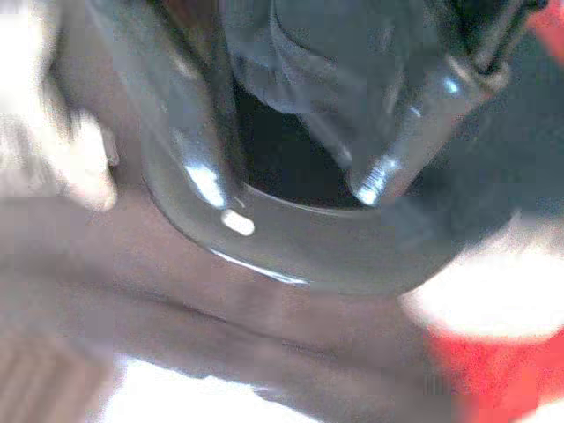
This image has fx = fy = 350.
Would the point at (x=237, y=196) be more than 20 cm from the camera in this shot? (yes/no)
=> No.
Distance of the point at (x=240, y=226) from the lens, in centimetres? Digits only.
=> 41.9
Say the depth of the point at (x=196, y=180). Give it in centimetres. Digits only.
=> 7.5
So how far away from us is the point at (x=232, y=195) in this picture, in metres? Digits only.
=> 0.084
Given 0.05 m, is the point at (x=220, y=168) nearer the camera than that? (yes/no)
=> No.
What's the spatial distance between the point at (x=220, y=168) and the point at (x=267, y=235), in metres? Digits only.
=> 0.348
